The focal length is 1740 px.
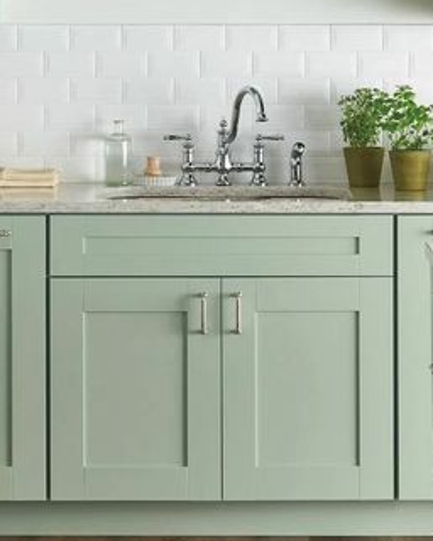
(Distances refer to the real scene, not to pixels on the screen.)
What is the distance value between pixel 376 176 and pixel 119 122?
0.84 meters

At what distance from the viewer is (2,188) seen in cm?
527

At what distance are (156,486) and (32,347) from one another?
0.53 meters

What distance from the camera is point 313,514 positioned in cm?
507

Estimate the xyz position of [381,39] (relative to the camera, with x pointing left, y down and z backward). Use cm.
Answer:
(-52, -73, -550)

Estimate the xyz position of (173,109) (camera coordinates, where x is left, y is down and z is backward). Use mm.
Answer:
(138, -515, -5524)

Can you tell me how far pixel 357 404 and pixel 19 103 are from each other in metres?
1.49

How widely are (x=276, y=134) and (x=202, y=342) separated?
0.91 m

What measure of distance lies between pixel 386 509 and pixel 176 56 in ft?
5.14

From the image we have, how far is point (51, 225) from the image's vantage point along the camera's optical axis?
489 cm

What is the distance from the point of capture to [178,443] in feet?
16.3

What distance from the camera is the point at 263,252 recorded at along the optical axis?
16.1ft

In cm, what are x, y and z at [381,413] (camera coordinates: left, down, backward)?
(-47, 40, -495)

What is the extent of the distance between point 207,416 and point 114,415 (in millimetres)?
264

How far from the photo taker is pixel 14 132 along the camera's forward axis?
553 cm

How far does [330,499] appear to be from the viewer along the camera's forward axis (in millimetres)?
4989

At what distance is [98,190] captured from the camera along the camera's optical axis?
530 cm

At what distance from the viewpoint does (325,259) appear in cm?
490
